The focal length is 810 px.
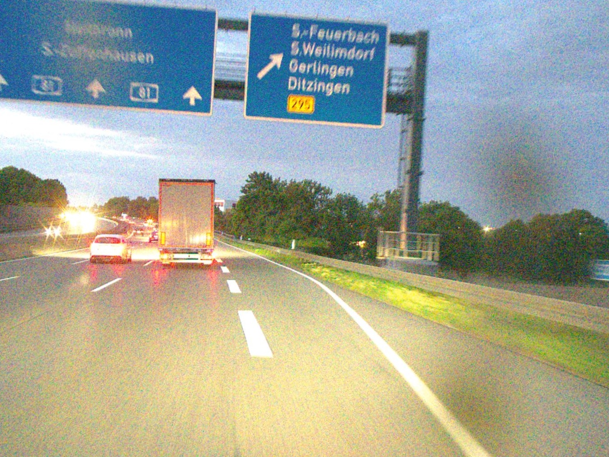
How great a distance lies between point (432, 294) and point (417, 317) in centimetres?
305

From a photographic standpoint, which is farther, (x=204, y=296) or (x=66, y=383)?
(x=204, y=296)

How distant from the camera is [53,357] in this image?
9.84 m

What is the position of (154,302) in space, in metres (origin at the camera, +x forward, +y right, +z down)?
(18.08, -3.39, 1.59)

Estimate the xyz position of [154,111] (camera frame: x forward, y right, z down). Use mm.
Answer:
(31284, -5858, -4388)

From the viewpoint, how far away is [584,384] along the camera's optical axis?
886cm

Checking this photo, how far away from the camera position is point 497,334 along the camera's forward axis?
12.9 m

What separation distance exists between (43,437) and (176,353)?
4442 mm

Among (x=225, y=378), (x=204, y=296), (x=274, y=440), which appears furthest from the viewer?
(x=204, y=296)

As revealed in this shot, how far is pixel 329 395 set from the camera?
26.0 feet

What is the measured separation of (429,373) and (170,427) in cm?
380

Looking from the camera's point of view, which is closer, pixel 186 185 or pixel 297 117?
pixel 297 117

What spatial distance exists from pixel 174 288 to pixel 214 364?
44.8 ft

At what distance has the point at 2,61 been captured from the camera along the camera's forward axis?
30514 millimetres

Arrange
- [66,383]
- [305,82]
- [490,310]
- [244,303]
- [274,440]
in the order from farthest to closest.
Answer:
[305,82], [244,303], [490,310], [66,383], [274,440]

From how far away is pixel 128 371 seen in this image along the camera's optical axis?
900 cm

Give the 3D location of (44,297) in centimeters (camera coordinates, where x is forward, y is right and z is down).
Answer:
(1899, -623, 156)

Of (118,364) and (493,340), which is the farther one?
(493,340)

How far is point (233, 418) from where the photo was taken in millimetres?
6752

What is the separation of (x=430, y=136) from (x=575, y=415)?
25.6 metres

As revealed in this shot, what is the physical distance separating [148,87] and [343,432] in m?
26.5

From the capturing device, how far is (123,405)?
7239 millimetres

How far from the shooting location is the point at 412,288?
1990 centimetres
